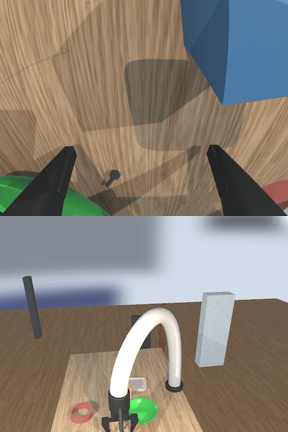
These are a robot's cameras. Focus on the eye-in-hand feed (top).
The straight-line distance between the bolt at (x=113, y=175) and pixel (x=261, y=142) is 105 mm.
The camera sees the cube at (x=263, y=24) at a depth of 25 mm.
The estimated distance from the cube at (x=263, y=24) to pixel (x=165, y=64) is 50 mm.
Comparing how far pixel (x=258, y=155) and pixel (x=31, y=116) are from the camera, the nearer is pixel (x=31, y=116).
